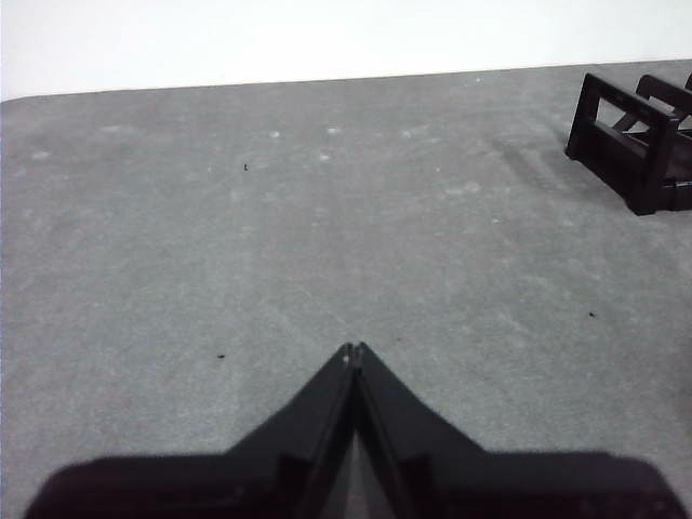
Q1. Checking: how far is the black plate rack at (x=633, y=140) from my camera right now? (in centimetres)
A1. 40.7

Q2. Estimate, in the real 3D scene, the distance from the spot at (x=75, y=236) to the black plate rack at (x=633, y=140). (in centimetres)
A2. 45.3

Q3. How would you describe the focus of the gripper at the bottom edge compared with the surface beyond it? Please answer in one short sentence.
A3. The gripper appears blurrier than the surface beyond it.

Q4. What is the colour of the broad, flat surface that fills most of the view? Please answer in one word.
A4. Grey

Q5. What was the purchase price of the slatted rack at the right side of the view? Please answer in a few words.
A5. The photo cannot show that.

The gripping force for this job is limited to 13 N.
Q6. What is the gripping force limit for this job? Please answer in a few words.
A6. 13 N

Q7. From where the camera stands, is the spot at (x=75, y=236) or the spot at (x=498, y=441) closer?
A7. spot at (x=498, y=441)

